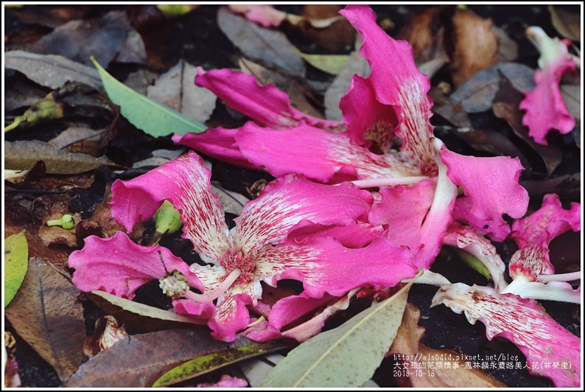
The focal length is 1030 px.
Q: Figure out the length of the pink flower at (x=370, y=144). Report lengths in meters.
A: Estimated 0.126 meters.
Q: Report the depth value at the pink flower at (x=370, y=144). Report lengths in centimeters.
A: Maybe 37.9 centimeters.
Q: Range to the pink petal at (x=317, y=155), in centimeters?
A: It's 37.0 centimeters away.
